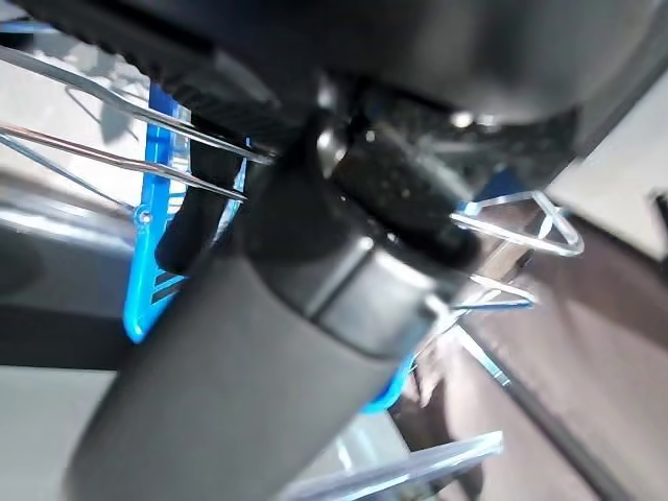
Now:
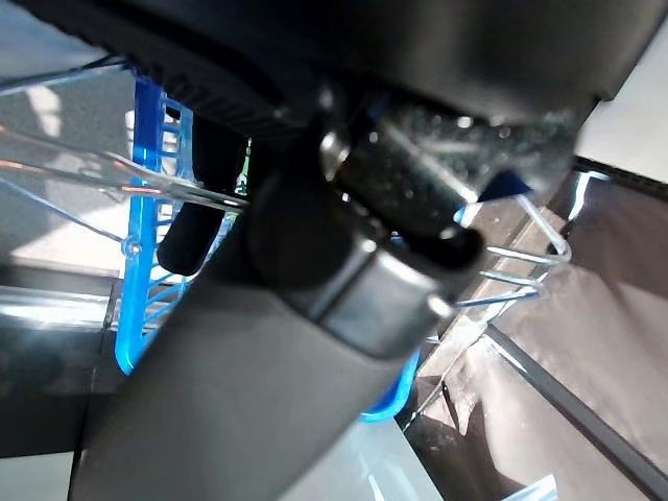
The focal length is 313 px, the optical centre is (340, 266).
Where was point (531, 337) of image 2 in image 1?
[492, 332]
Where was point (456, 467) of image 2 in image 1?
[416, 431]
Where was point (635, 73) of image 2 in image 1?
[606, 141]
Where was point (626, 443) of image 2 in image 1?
[553, 418]
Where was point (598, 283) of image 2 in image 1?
[549, 295]
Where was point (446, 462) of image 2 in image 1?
[408, 427]
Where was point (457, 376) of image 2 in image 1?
[427, 357]
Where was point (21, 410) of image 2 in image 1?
[102, 329]
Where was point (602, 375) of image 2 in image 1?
[542, 366]
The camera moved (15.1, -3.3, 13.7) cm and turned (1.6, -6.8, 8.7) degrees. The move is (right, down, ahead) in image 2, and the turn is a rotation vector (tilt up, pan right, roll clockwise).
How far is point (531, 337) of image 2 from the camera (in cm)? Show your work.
Same point in image 1: (492, 332)
Lens distortion: small
Without the rotation = (492, 332) rotated by (-1.6, 6.8, -8.7) degrees = (552, 318)
Disparity in x = 552 - 531 = 21 px
Pixels from centre = 552 - 340 = 212 px
Depth = (focal length × move right - pixels from centre × move ahead) / disparity = (313 × 15.1 - 212 × 13.7) / 21 = (4726.3 - 2904.4) / 21 = 1821.9 / 21 = 86.8 cm
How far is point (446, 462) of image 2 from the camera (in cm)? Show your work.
Same point in image 1: (408, 427)
Lens distortion: small
Without the rotation = (408, 427) rotated by (-1.6, 6.8, -8.7) degrees = (475, 429)
Disparity in y = 429 - 462 = -33 px
Pixels from centre = 429 - 266 = 163 px
Depth = (focal length × move down - pixels from centre × move ahead) / disparity = (313 × (-3.3) - 163 × 13.7) / (-33) = (-1032.9 - 2233.1) / (-33) = -3266 / (-33) = 99.0 cm
